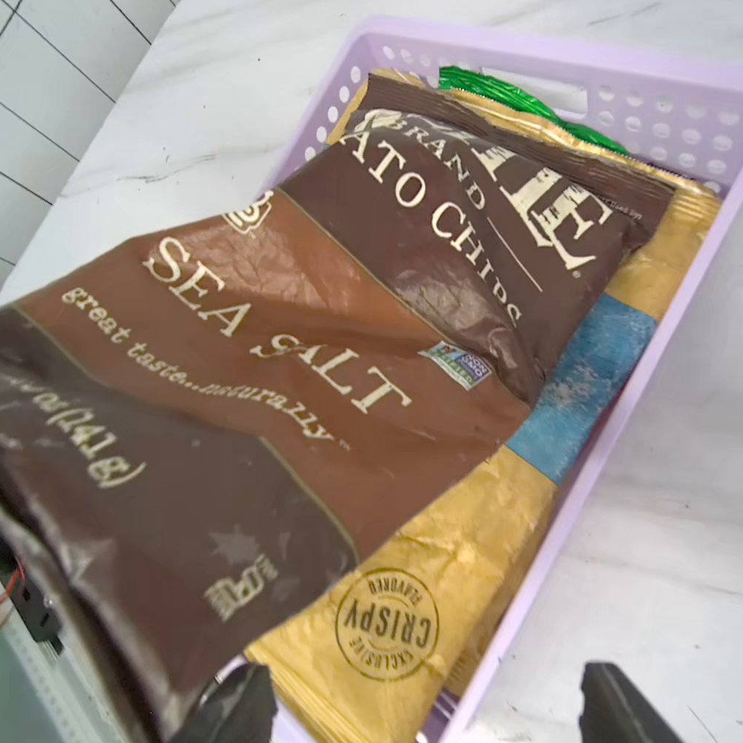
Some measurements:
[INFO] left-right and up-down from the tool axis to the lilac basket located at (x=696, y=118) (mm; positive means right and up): (129, 98)
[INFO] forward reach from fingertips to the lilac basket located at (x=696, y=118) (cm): 21.0
